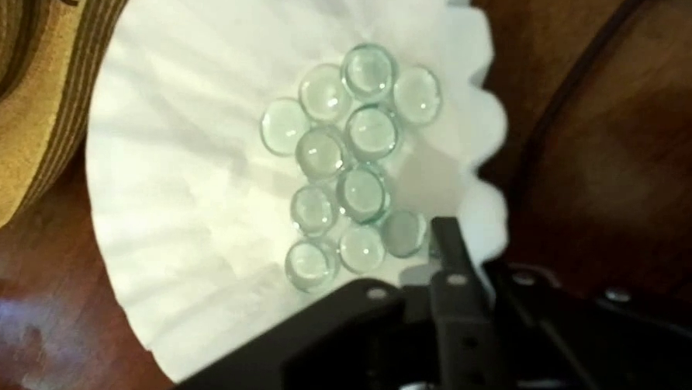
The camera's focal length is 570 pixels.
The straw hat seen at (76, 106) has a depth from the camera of 0.216 m.
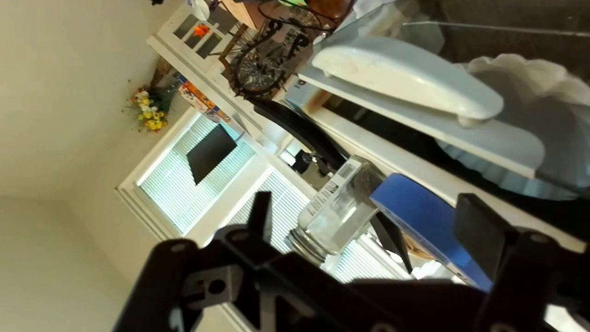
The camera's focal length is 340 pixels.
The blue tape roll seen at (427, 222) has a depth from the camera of 0.212 m.
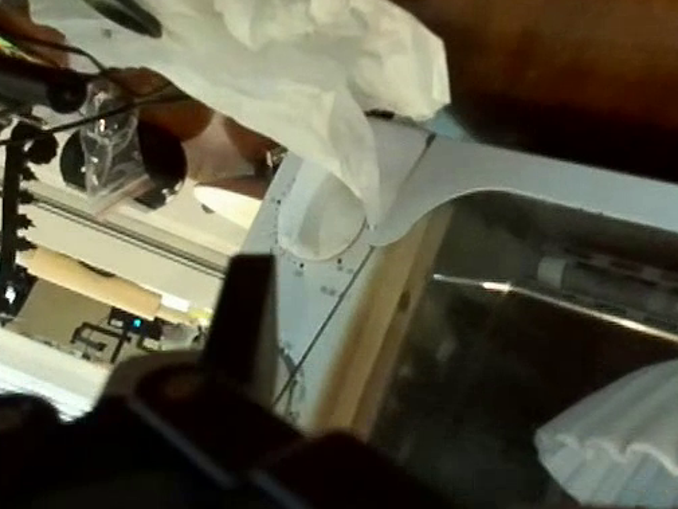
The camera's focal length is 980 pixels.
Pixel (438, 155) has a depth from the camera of 0.366 m.
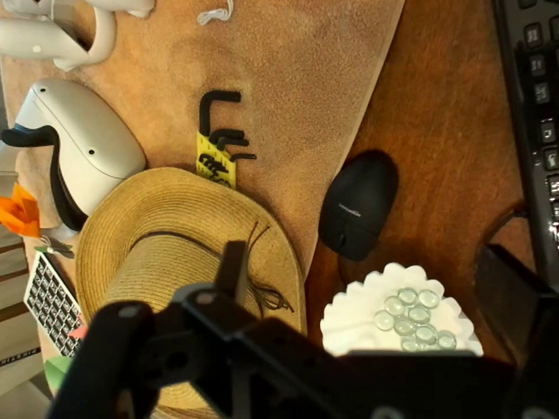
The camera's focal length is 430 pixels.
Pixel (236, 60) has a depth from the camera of 0.429 m.
